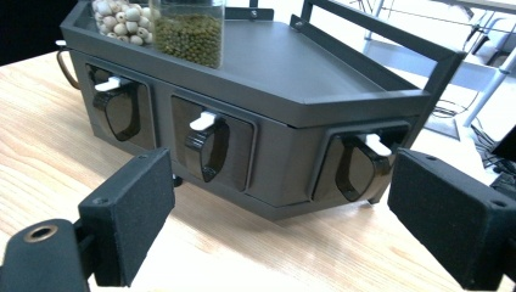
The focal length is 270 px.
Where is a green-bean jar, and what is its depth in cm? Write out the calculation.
Position in the image: (189, 20)
Opposite edges: (153, 34), (222, 34)
Apparent size = 222 − 153 = 69 px
Real size ≈ 5.9 cm
Distance = focal length × real size ÷ apparent size = 270 × 5.9 ÷ 69 = 23.1 cm
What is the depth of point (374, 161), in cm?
20.9
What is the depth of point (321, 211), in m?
0.300
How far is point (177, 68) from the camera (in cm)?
21.4
